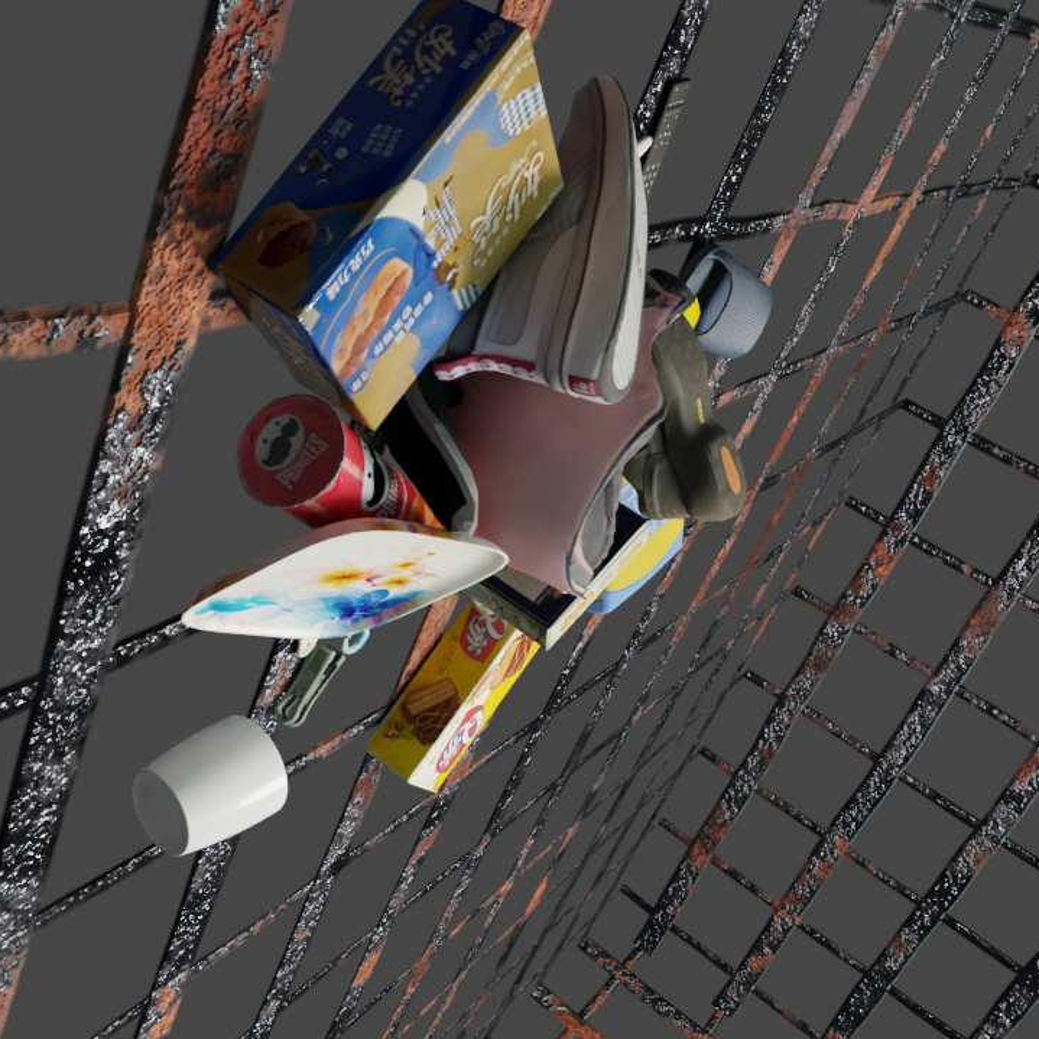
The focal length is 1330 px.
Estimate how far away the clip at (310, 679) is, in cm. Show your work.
Edges: (333, 645), (280, 725)
Physical size across the line of sight ~ 8.0 cm
Size in pixels = sqrt((333 - 280)**2 + (725 - 645)**2) = 96 px
Depth = focal length * physical size / size in pixels = 1330 * 8.0 / 96 = 110.8 cm
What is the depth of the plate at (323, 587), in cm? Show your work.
Edges: (182, 625), (483, 540)
Physical size across the line of sight ~ 21.3 cm
Size in pixels = sqrt((483 - 182)**2 + (625 - 540)**2) = 313 px
Depth = focal length * physical size / size in pixels = 1330 * 21.3 / 313 = 90.5 cm
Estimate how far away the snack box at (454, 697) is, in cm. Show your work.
Edges: (505, 621), (398, 775)
Physical size across the line of sight ~ 19.3 cm
Size in pixels = sqrt((505 - 398)**2 + (775 - 621)**2) = 188 px
Depth = focal length * physical size / size in pixels = 1330 * 19.3 / 188 = 136.5 cm
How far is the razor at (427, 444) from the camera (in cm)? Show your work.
Edges: (420, 374), (464, 535)
Physical size across the line of sight ~ 11.1 cm
Size in pixels = sqrt((464 - 420)**2 + (535 - 374)**2) = 167 px
Depth = focal length * physical size / size in pixels = 1330 * 11.1 / 167 = 88.4 cm
